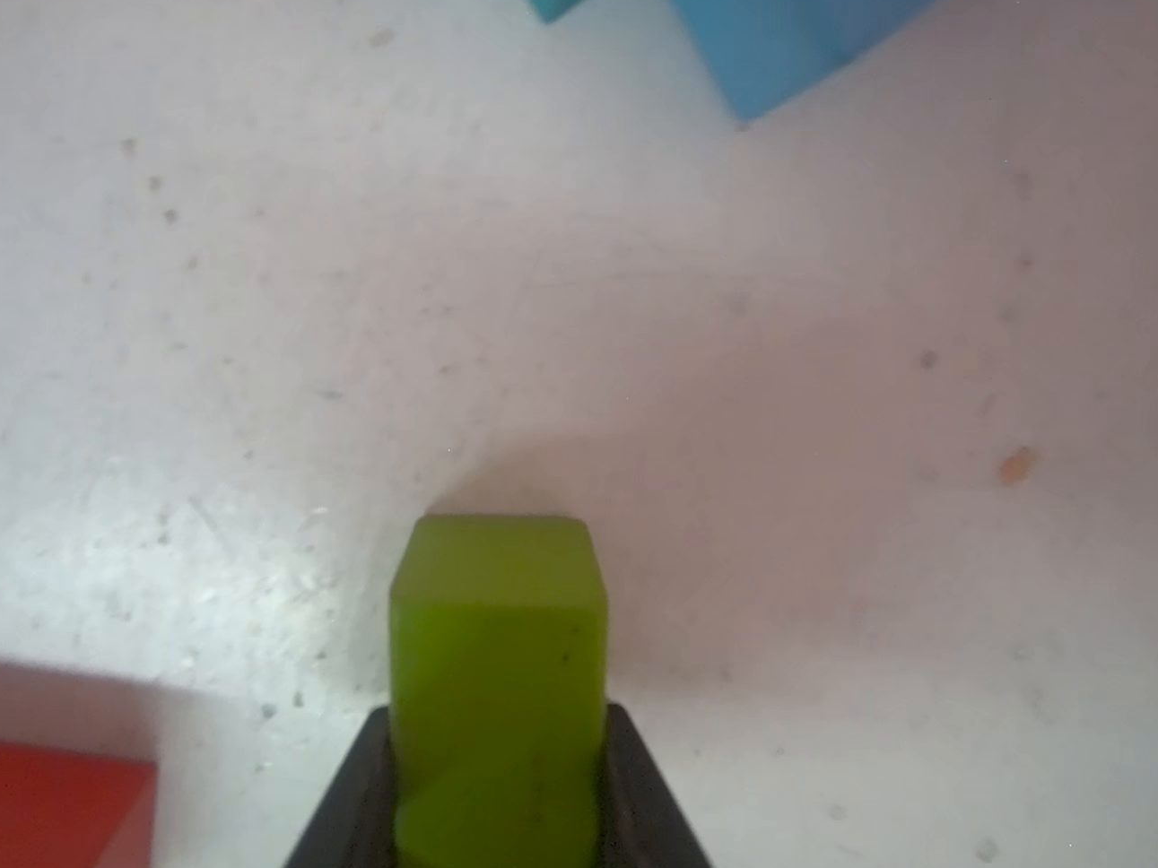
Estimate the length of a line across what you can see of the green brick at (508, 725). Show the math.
Actual size ≈ 2.8 cm
Edges: (391, 725), (604, 725)
Size in pixels = 604 - 391 = 213 px
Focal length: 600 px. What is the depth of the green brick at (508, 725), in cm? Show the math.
Distance from the camera = focal length · actual size / size in pixels = 600 · 2.8 / 213 = 7.9 cm
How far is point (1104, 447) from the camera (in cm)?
11.4
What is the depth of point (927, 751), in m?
0.12
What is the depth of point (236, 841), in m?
0.12
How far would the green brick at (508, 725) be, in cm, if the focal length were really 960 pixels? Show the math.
Distance from the camera = focal length · actual size / size in pixels = 960 · 2.8 / 213 = 12.6 cm
